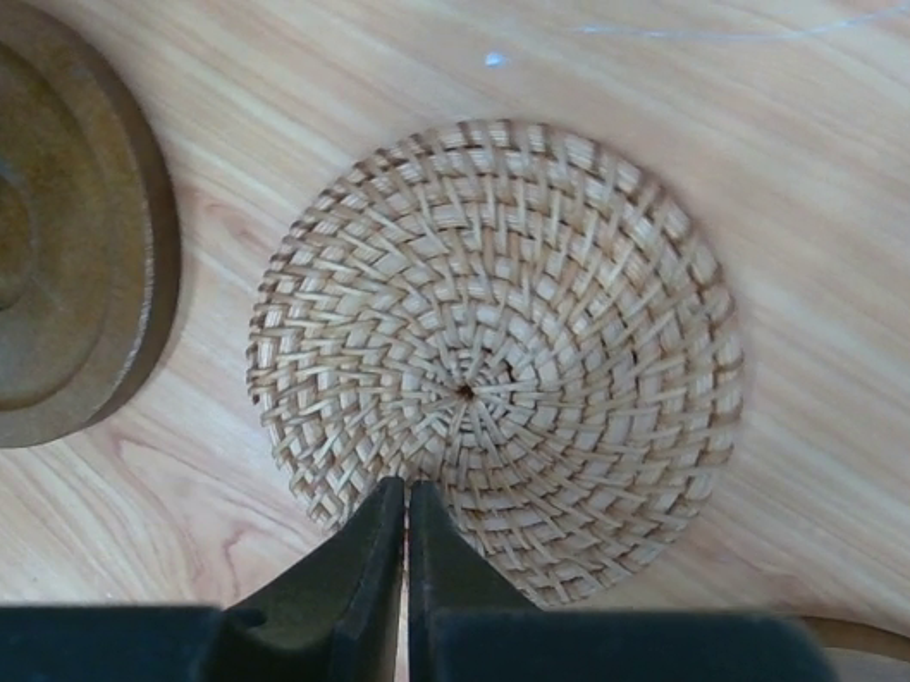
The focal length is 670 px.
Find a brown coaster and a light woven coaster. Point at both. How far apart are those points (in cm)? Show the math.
Brown coaster: pixel (30, 326), depth ≈ 16.6 cm
Light woven coaster: pixel (496, 317), depth ≈ 13.9 cm
Gap across the image ≈ 11.4 cm
Depth gap = 16.6 - 13.9 = 2.7 cm
Total distance = sqrt(gap across the image^2 + depth gap^2) = sqrt(11.4^2 + 2.7^2) = 11.7 cm
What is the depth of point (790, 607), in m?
0.14
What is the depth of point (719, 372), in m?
0.13
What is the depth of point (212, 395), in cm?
16.6
